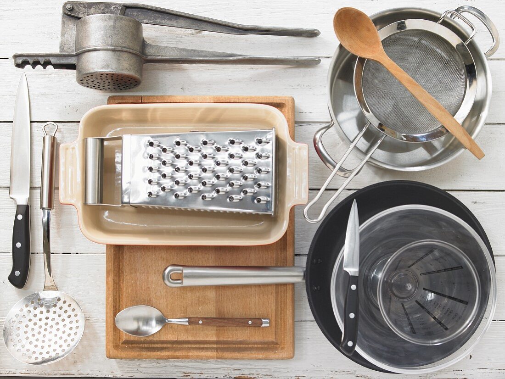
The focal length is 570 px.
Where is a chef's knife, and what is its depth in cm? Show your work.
Location: (20, 185)
Edge pixels: (19, 287), (24, 73)
Size in pixels = sqrt((24 - 19)^2 + (287 - 73)^2) = 214 px
Real size: about 31.8 cm
Depth = focal length * real size / size in pixels = 570 * 31.8 / 214 = 84.7 cm
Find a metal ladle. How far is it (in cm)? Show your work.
Location: (50, 306)
Edge pixels: (42, 363), (52, 122)
Size in pixels = sqrt((52 - 42)^2 + (363 - 122)^2) = 241 px
Real size: about 36.1 cm
Depth = focal length * real size / size in pixels = 570 * 36.1 / 241 = 85.4 cm
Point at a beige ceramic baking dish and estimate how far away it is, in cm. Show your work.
Location: (181, 220)
Edge pixels: (59, 175), (306, 177)
Size in pixels = sqrt((306 - 59)^2 + (177 - 175)^2) = 247 px
Real size: about 35.1 cm
Depth = focal length * real size / size in pixels = 570 * 35.1 / 247 = 81.0 cm
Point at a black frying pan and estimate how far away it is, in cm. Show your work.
Location: (329, 251)
Edge pixels: (168, 284), (458, 201)
Size in pixels = sqrt((458 - 168)^2 + (284 - 201)^2) = 302 px
Real size: about 41.6 cm
Depth = focal length * real size / size in pixels = 570 * 41.6 / 302 = 78.5 cm
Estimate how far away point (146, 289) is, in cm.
84.0
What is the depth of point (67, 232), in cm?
86.5
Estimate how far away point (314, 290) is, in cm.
79.0
